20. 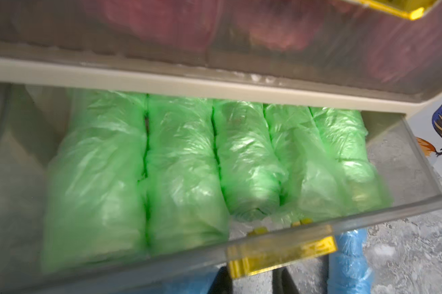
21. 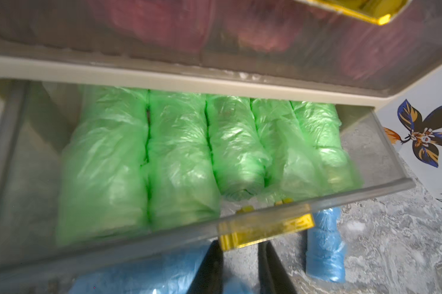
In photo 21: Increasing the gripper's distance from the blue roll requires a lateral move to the left.
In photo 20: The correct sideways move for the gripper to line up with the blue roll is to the right.
